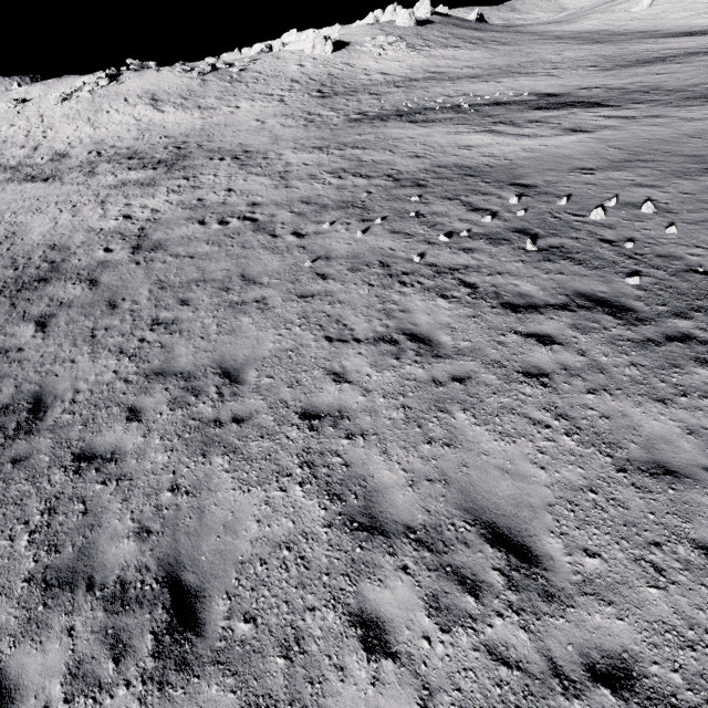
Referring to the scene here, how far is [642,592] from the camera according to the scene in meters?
3.86

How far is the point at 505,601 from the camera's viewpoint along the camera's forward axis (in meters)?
3.97

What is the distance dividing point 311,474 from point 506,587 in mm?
2913

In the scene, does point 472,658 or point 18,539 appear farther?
point 18,539

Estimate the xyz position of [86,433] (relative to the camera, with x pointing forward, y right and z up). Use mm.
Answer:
(6785, -5121, -1516)

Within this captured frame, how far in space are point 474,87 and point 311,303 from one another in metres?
35.2

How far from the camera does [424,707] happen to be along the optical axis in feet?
11.3

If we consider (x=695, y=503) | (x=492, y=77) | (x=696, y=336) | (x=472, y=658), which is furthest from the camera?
(x=492, y=77)

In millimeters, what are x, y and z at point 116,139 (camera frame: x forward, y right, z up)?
(31906, -21387, 19293)

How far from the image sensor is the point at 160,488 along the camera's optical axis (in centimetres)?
565

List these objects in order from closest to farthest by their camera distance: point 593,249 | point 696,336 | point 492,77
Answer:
point 696,336 < point 593,249 < point 492,77

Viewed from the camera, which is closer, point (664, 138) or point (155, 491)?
point (155, 491)

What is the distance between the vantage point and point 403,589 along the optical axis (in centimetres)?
418

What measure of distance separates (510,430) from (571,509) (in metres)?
1.32

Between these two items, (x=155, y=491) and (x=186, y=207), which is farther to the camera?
(x=186, y=207)

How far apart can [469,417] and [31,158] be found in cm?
4275

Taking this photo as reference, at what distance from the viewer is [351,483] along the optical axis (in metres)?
5.27

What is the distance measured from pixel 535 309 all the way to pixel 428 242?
14.0 feet

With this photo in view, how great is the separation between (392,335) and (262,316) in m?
3.44

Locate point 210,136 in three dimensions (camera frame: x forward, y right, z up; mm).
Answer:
(29391, -11894, 18048)

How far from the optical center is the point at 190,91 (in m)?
41.3

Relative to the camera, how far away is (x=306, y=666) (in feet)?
12.4

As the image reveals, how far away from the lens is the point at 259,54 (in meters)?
49.4
